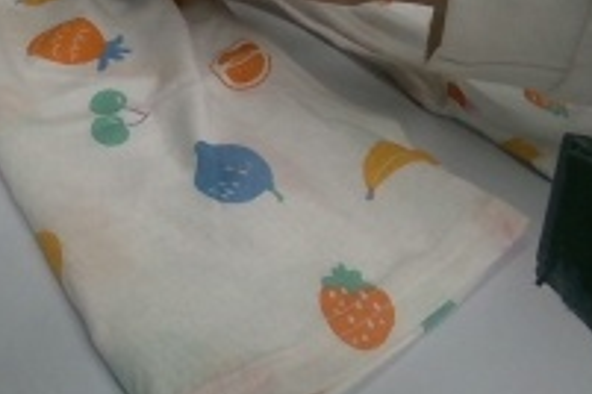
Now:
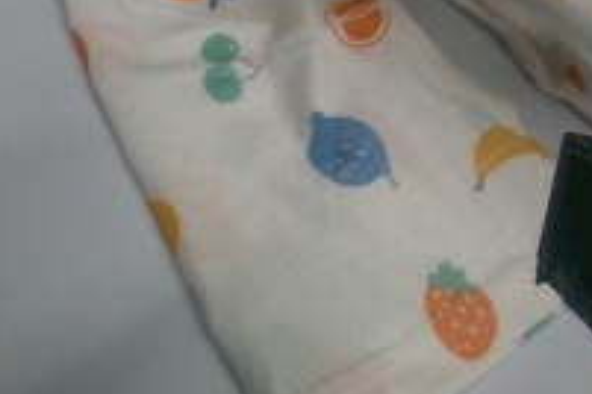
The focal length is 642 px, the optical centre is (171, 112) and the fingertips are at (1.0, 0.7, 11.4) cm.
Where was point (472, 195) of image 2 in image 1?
[364, 203]
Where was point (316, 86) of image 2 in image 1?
[199, 120]
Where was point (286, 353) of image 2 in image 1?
[171, 358]
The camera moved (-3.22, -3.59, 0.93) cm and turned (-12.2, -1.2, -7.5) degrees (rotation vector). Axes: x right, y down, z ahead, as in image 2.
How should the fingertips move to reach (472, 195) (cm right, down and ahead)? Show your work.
Match in image 1: (364, 203)
Lens distortion: small
With the camera's turn undone = (364, 203) rotated by (12.2, 1.2, 7.5) degrees = (372, 91)
Parallax in y = 91 − 195 = -104 px
Pixels from centre = 91 − 112 = -21 px
Depth = (focal length × move down − pixels from centre × move ahead) / parallax = (642 × (-3.59) − (-21) × 0.93) / (-104) = (-2304.78 − (-19.53)) / (-104) = -2285.25 / (-104) = 22.0 cm
Right of the camera = (x − centre x) × depth / focal length = (472 − 171) × 22.0 / 642 = 10.3 cm
Down from the camera = (y − centre y) × depth / focal length = (195 − 112) × 22.0 / 642 = 2.8 cm
Offset = (right, down, depth) − fingertips = (10.3, 2.8, 22.0) − (1.0, 0.7, 11.4) = (9.3, 2.1, 10.6) cm
Would the fingertips close on that exact spot? no
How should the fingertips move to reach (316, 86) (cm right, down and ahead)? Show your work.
Match in image 1: (199, 120)
Lens distortion: small
With the camera's turn undone = (199, 120) rotated by (12.2, 1.2, 7.5) degrees = (221, -14)
Parallax in y = -14 − 86 = -100 px
Pixels from centre = -14 − 112 = -126 px
Depth = (focal length × move down − pixels from centre × move ahead) / parallax = (642 × (-3.59) − (-126) × 0.93) / (-100) = (-2304.78 − (-117.18)) / (-100) = -2187.6 / (-100) = 21.9 cm
Right of the camera = (x − centre x) × depth / focal length = (316 − 171) × 21.9 / 642 = 4.9 cm
Down from the camera = (y − centre y) × depth / focal length = (86 − 112) × 21.9 / 642 = -0.9 cm
Offset = (right, down, depth) − fingertips = (4.9, -0.9, 21.9) − (1.0, 0.7, 11.4) = (3.9, -1.6, 10.5) cm
Would the fingertips close on that exact spot? no
